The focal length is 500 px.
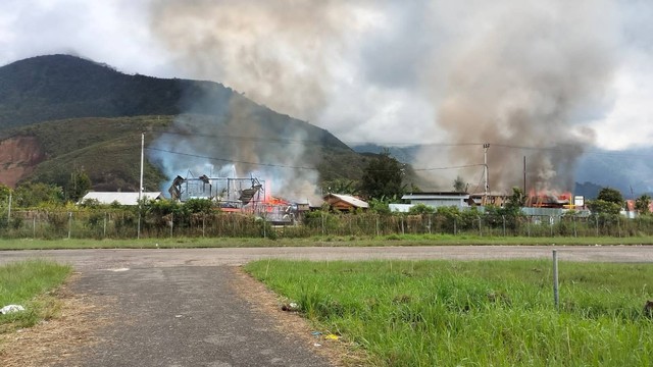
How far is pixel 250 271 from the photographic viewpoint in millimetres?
13648

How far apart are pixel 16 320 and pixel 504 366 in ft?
22.0

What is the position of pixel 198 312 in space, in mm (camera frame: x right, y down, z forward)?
(-2038, 2054, 7988)

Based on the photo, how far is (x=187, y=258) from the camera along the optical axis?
1939cm

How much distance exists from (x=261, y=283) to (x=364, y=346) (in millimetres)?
6271

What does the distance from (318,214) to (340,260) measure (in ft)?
61.6

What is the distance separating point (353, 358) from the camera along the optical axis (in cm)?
521

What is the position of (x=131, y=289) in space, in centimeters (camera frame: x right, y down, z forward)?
(-424, 229, 1089)

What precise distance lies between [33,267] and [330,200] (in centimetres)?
5886

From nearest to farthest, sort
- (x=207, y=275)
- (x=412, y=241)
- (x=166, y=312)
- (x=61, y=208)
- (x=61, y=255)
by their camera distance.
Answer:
(x=166, y=312) < (x=207, y=275) < (x=61, y=255) < (x=412, y=241) < (x=61, y=208)

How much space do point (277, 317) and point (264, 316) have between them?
224 mm

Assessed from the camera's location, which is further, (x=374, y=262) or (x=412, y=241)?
(x=412, y=241)

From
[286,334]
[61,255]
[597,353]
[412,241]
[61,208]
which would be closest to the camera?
[597,353]

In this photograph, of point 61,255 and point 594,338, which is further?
point 61,255

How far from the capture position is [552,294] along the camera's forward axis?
795 centimetres

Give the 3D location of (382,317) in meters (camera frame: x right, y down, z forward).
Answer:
(0.70, 1.68, 6.28)

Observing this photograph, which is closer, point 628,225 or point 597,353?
point 597,353

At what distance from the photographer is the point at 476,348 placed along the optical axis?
4715mm

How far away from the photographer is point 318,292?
8.39 metres

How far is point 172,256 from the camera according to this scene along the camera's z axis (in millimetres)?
20391

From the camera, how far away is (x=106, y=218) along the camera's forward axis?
32.3 metres

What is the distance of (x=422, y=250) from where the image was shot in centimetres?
2416

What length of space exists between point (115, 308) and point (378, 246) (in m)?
20.4
